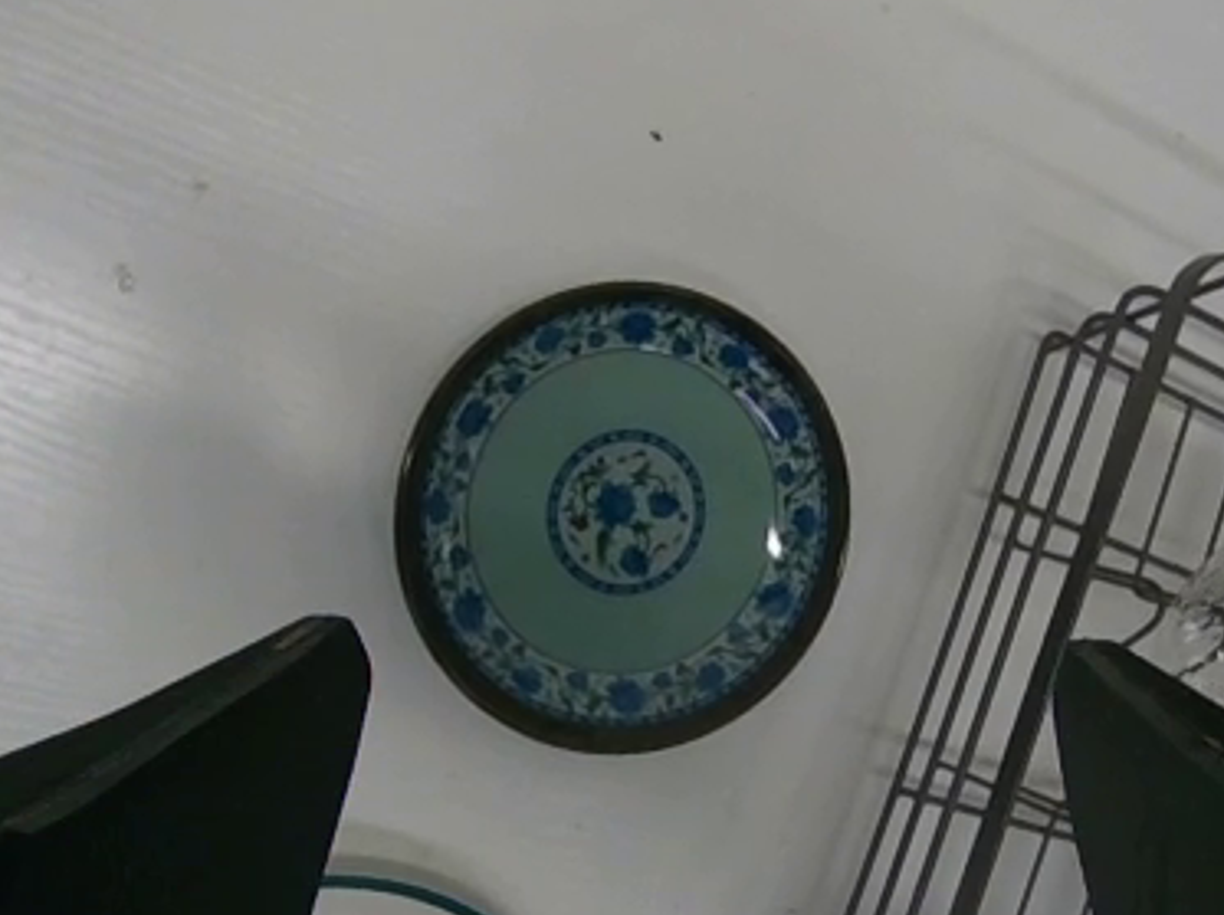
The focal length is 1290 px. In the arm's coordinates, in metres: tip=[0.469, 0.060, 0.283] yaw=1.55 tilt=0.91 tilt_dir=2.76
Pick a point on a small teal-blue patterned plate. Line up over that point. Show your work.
Small teal-blue patterned plate: pixel (628, 480)
Going straight down, the gripper lands at: (375, 516)
Error right in the picture ≈ 0.080 m
Error up in the picture ≈ 0.011 m
Picture right, in the arm's axes = (cos(yaw), sin(yaw)) = (cos(1.55), sin(1.55)) = (0.021, 1.000)
Picture up, in the arm's axes = (-sin(yaw), cos(yaw)) = (-1.000, 0.021)
Move = error right × picture right + error up × picture up = 0.080 × (0.021, 1.000) + 0.011 × (-1.000, 0.021) = (-0.009, 0.080) m
New position = tip + move = (0.469, 0.060) + (-0.009, 0.080) = (0.460, 0.140) m
Distance to move = √((-0.009)² + 0.080²) = 0.081 m
Lined up before moving (within 0.02 m)? 0.081 ≥ 0.02, so no
